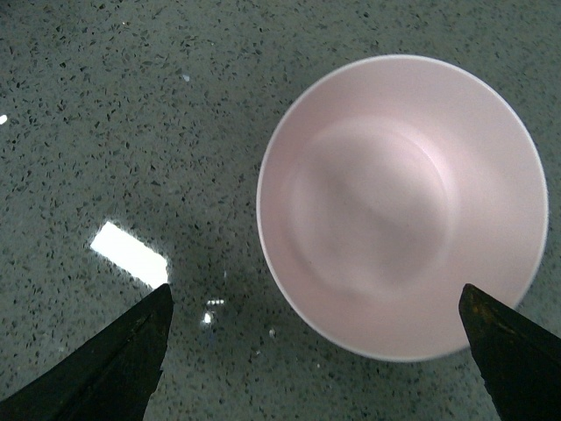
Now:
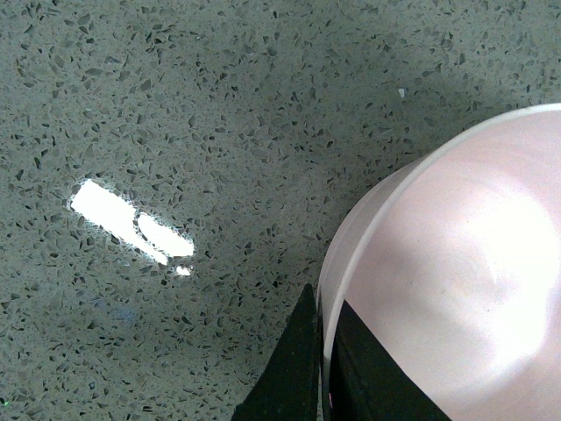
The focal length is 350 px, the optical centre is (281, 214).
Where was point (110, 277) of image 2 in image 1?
[146, 192]
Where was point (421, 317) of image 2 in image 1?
[369, 231]
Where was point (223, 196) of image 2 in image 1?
[225, 139]
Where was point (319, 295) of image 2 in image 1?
on the gripper
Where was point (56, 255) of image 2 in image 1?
[112, 175]
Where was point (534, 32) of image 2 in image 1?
[434, 38]
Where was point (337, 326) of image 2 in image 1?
on the gripper
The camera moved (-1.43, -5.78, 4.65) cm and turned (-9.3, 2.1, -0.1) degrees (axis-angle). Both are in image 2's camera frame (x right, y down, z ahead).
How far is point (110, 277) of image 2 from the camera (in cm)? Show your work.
Same point in image 1: (146, 192)
Lens distortion: small
Without the rotation = (146, 192) rotated by (9.3, -2.1, 0.1) degrees = (128, 133)
Shift in y = 133 - 277 = -144 px
Pixels from centre = 133 - 214 = -81 px
Depth = (focal length * move down - pixels from centre * move ahead) / shift = (350 * (-5.78) - (-81) * 4.65) / (-144) = (-2023 - (-376.65)) / (-144) = -1646.35 / (-144) = 11.4 cm
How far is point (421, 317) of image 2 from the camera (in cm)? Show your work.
Same point in image 1: (369, 231)
Lens distortion: small
Without the rotation = (369, 231) rotated by (9.3, -2.1, 0.1) degrees = (356, 174)
Shift in y = 174 - 317 = -143 px
Pixels from centre = 174 - 214 = -40 px
Depth = (focal length * move down - pixels from centre * move ahead) / shift = (350 * (-5.78) - (-40) * 4.65) / (-143) = (-2023 - (-186)) / (-143) = -1837 / (-143) = 12.8 cm
